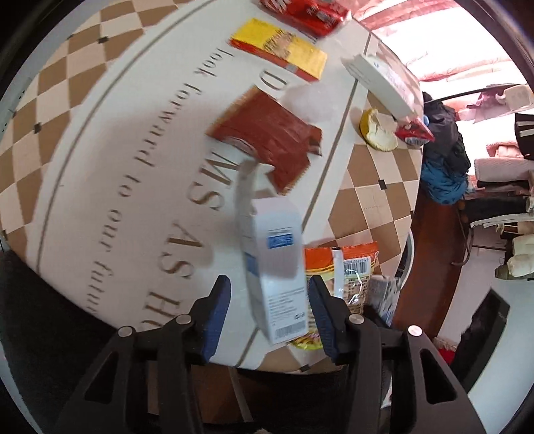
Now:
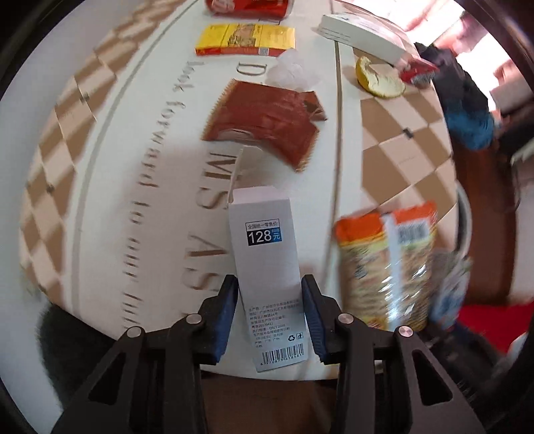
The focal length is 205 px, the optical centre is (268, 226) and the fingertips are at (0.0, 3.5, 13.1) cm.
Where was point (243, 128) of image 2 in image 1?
[249, 142]
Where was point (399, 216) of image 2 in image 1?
[347, 252]
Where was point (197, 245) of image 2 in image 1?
[179, 233]
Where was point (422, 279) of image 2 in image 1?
[356, 304]
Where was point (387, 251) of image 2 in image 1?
[333, 281]
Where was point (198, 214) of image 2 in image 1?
[185, 206]
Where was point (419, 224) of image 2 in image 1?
[362, 260]
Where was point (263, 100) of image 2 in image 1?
[275, 121]
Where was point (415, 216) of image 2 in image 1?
[359, 253]
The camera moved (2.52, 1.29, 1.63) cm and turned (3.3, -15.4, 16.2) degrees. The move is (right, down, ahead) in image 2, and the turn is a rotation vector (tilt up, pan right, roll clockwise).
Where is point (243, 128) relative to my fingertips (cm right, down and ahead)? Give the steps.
In image 1: (249, 142)
Lens distortion: small
With the camera's turn undone = (249, 142) rotated by (-3.3, 15.4, -16.2) degrees = (283, 156)
Shift in x = 283 - 243 = 40 px
Pixels from centre = 283 - 268 = 15 px
Depth = (focal length · move right - pixels from centre · move ahead) / shift = (205 · 2.52 - 15 · 1.63) / 40 = (516.6 - 24.45) / 40 = 492.15 / 40 = 12.3 cm
Right of the camera ≈ -1.6 cm
Down from the camera ≈ -6.4 cm
Offset = (right, down, depth) - fingertips = (-1.6, -6.4, 12.3) - (0.0, 3.5, 13.1) = (-1.6, -9.9, -0.8) cm
Would the fingertips close on that exact spot? no
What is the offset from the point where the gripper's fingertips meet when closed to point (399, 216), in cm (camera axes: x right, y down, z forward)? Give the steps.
In image 1: (347, 252)
Lens distortion: too large to triangulate
Estimated depth ≈ 12.0 cm
Right of the camera ≈ 9.0 cm
Down from the camera ≈ -0.7 cm
Offset = (right, down, depth) - fingertips = (9.0, -0.7, 12.0) - (0.0, 3.5, 13.1) = (9.0, -4.2, -1.1) cm
Would the fingertips close on that exact spot? no
